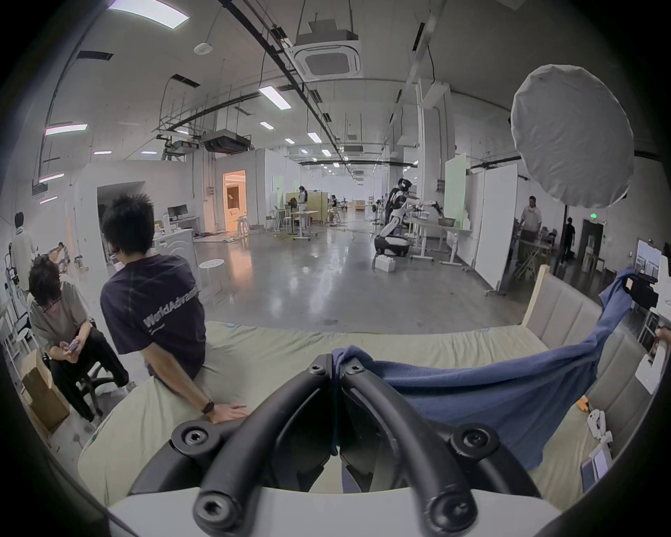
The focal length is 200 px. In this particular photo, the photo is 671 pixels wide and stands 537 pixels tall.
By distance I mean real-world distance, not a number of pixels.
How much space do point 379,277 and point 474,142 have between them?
228.28 inches

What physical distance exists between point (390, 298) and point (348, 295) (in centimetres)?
51.5

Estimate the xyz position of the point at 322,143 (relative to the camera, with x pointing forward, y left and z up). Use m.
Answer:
(6.279, 0.470, 4.542)

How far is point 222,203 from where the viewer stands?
20.783ft

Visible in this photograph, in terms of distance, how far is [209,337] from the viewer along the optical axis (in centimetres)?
86.3

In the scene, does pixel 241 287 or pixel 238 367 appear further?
pixel 241 287

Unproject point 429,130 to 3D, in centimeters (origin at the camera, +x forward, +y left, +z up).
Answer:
(437.9, -268.9, 398.8)

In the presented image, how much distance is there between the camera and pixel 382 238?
12.643 ft

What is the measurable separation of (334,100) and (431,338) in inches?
286.63

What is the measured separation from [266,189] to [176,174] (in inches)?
139.98

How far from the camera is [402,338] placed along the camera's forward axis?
889 millimetres

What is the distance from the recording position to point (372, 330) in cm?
172.7

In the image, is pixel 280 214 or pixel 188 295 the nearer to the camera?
pixel 188 295

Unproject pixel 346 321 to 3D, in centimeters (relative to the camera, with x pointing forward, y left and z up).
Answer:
(187.6, -10.0, -50.6)

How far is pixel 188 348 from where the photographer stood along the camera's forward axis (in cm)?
55.9

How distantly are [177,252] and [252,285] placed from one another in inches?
44.51

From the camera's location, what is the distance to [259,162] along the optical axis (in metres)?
5.924

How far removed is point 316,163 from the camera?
6.288 meters

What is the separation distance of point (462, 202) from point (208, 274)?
4159 millimetres

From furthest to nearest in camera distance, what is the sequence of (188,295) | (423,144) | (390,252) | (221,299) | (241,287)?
(423,144) → (390,252) → (241,287) → (221,299) → (188,295)

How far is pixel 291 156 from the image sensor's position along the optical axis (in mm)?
6586

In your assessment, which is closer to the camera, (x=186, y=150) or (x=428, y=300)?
(x=428, y=300)

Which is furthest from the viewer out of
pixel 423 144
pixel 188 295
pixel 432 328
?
pixel 423 144
